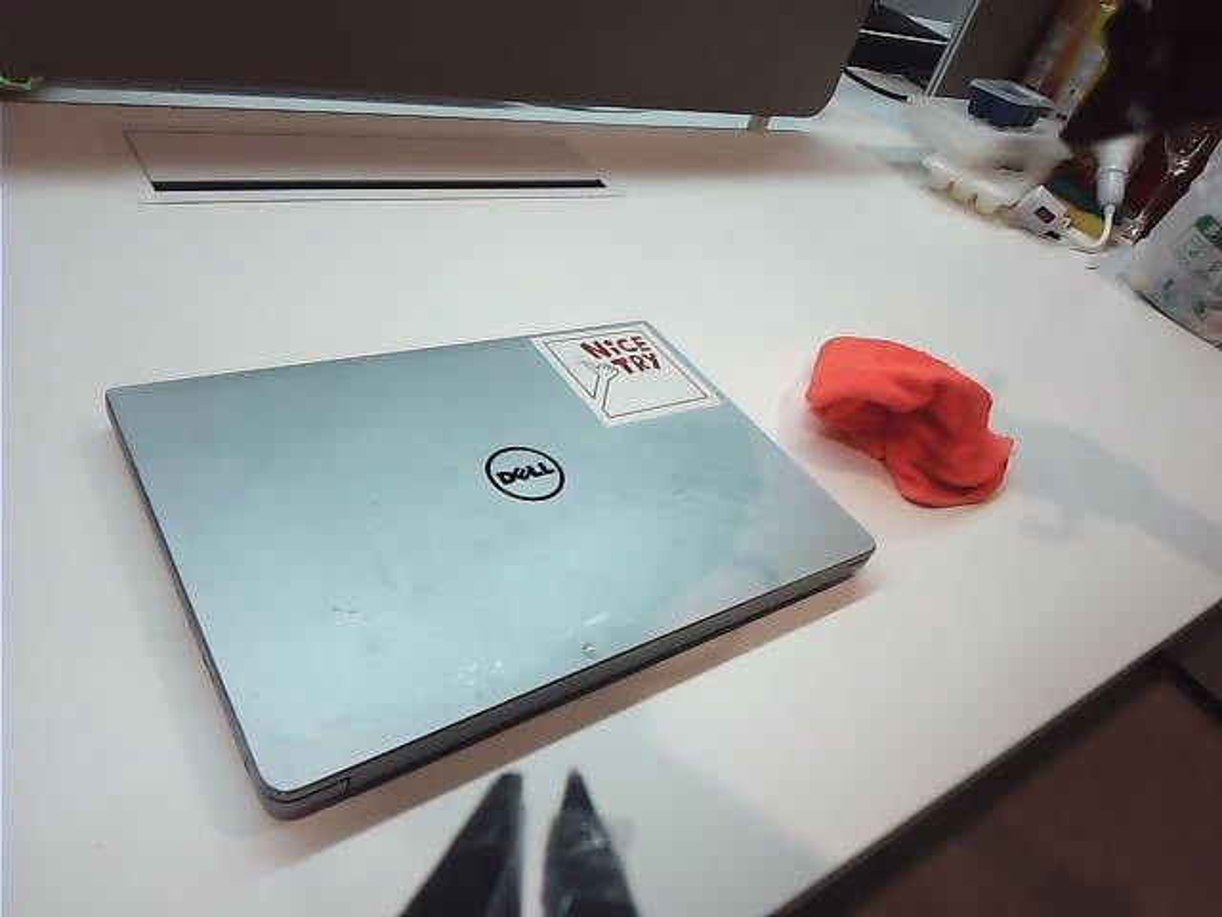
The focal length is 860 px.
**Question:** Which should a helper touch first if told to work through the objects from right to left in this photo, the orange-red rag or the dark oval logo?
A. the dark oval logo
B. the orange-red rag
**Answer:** B.

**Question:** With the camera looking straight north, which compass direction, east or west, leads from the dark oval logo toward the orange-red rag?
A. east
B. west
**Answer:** A.

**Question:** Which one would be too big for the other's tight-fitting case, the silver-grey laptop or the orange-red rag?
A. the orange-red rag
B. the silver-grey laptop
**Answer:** B.

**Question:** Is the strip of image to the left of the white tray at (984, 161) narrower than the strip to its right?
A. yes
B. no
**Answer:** B.

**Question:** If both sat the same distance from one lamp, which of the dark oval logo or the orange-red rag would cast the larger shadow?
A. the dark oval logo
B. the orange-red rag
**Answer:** B.

